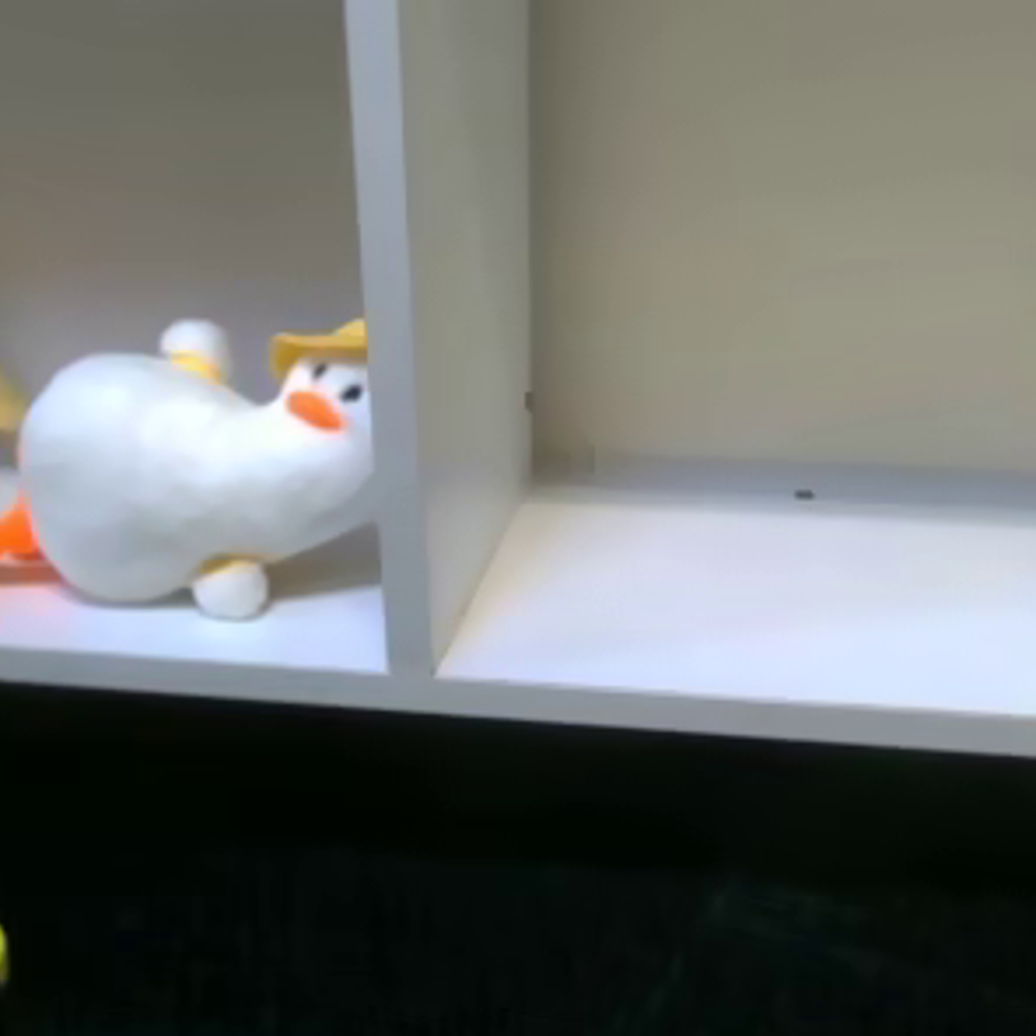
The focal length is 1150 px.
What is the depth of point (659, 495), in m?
0.458
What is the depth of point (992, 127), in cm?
41.8
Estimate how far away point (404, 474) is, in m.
0.300
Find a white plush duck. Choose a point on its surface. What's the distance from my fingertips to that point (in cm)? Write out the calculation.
Where the fingertips would meet: pixel (560, 993), depth ≈ 9.9 cm
White plush duck: pixel (187, 484), depth ≈ 33.5 cm
Forward = object depth - fingertip depth = 33.5 - 9.9 = 23.6 cm
Right of the fingertips ≈ -10.9 cm
Down from the fingertips ≈ -7.6 cm
Distance = √(forward² + right² + down²) = √(23.6² + (-10.9)² + (-7.6)²) = 27.1 cm
